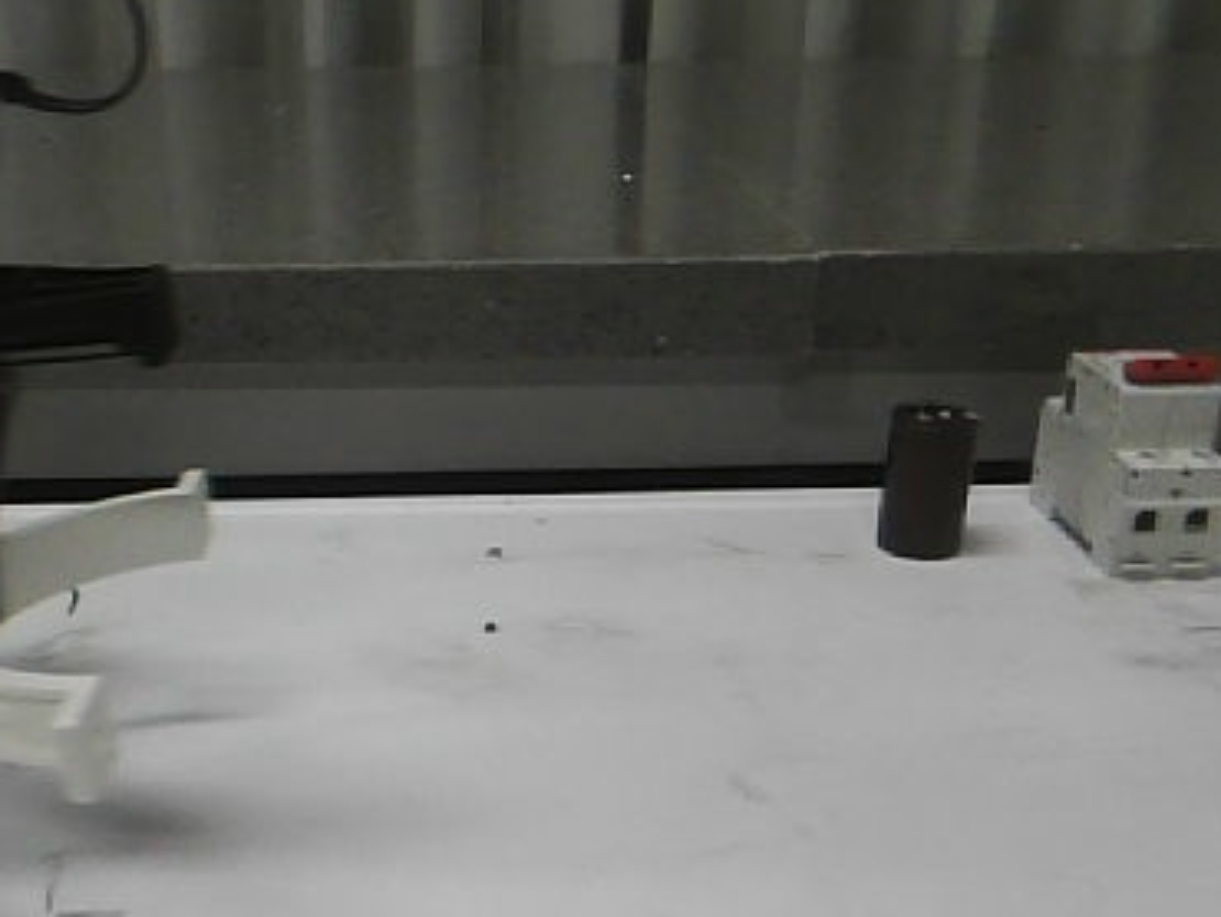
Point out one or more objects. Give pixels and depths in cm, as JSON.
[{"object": "dark brown cylindrical coupling", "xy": [928, 483], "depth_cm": 57.7}]
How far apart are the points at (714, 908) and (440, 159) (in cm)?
92.8
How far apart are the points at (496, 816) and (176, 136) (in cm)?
92.4
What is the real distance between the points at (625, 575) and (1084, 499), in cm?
16.7
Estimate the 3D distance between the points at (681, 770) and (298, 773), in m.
0.11
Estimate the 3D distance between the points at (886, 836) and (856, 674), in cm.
9.1
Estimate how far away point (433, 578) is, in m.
0.59
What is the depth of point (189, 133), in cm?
122.6
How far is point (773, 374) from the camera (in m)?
0.65
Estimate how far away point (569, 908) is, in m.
0.40
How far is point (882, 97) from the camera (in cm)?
129.6
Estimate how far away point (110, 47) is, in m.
1.29
